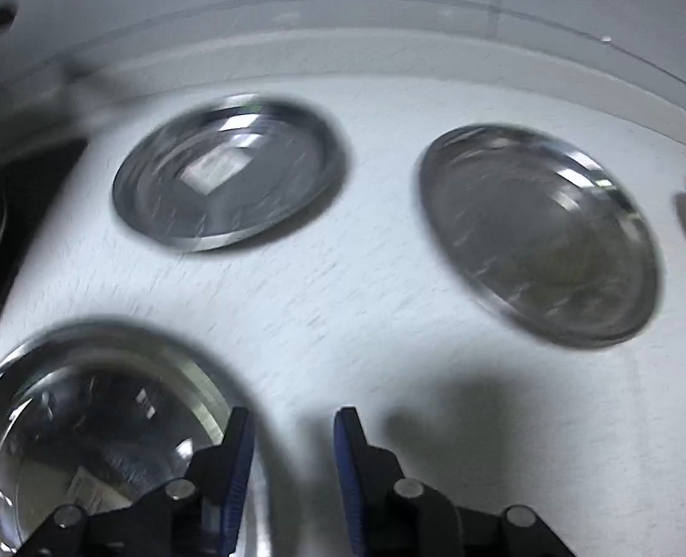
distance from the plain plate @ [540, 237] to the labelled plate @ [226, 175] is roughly 22.5 centimetres
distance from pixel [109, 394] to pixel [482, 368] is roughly 19.0 centimetres
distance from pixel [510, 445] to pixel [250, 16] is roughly 39.1 centimetres
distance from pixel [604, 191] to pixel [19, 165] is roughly 57.5 centimetres
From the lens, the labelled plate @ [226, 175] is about 26.5 centimetres away.
